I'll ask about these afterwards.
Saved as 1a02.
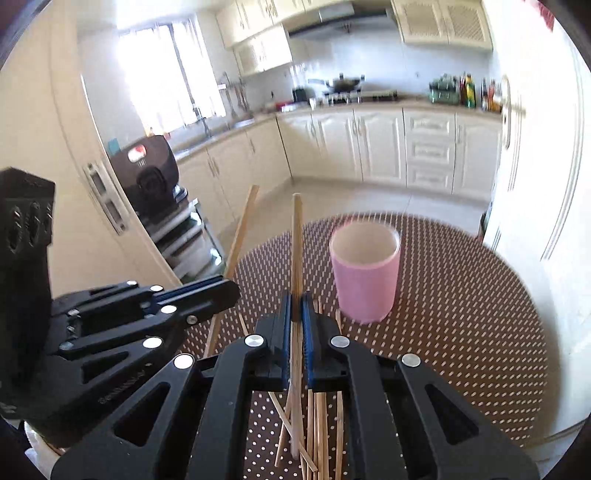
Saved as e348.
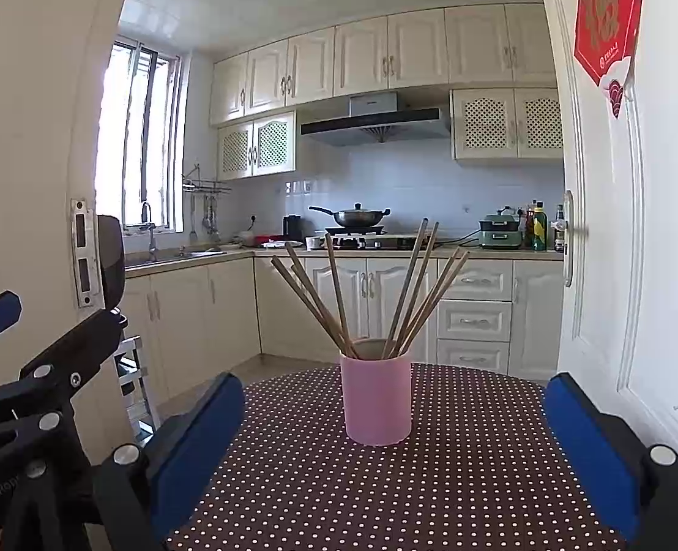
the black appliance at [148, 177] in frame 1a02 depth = 2.2 ft
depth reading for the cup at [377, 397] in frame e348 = 1.3 ft
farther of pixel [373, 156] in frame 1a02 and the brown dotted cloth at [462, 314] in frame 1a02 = Pixel [373, 156] in frame 1a02
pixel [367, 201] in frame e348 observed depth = 8.5 ft
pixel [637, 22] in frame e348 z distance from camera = 1.1 ft
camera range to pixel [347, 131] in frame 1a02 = 5.6 ft
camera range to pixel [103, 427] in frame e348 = 1.4 ft
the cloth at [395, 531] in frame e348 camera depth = 0.9 ft
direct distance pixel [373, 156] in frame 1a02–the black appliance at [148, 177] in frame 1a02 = 5.4 ft
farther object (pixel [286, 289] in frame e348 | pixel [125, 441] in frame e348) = Pixel [286, 289] in frame e348
